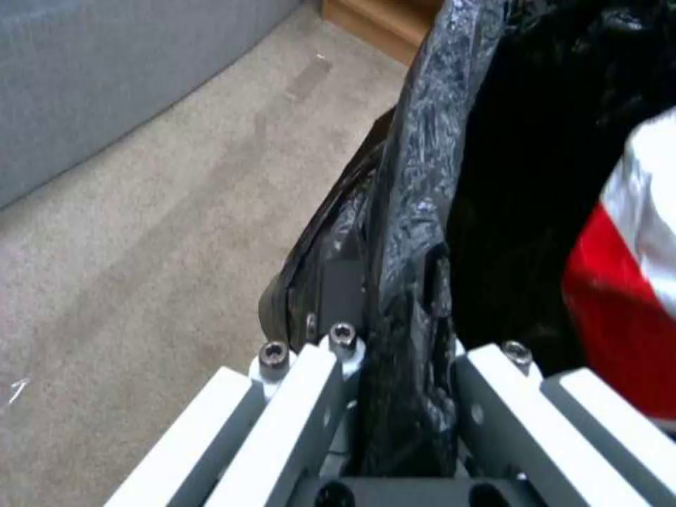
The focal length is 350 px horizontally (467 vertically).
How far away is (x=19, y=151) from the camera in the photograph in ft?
1.375

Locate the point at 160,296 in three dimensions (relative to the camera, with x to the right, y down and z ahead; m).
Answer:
(-0.230, 0.043, 0.442)

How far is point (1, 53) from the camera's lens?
36.8 centimetres

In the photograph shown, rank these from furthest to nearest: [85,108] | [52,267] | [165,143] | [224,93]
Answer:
[224,93], [165,143], [85,108], [52,267]

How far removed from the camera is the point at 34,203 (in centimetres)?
45.3

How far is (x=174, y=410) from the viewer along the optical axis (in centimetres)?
37.8

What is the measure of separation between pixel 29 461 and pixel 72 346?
3.64 inches

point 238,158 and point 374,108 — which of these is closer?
point 238,158

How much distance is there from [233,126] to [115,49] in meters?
0.210

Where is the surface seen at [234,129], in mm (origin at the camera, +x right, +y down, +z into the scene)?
(-199, -176, 655)

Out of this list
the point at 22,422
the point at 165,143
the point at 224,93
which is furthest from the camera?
the point at 224,93

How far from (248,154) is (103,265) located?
27.7 cm

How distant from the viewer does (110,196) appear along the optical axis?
1.631 ft

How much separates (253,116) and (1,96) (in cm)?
37.9

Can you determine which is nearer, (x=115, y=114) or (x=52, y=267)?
(x=52, y=267)

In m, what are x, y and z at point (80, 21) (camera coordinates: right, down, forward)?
(-0.327, -0.219, 0.429)

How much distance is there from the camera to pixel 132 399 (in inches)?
14.66

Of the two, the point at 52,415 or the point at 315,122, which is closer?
the point at 52,415

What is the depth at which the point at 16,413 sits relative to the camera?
337mm

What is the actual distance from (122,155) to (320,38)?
2.010 feet

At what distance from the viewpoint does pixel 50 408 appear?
347mm

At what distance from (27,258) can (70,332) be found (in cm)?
10.1

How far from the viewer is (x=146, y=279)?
0.449m
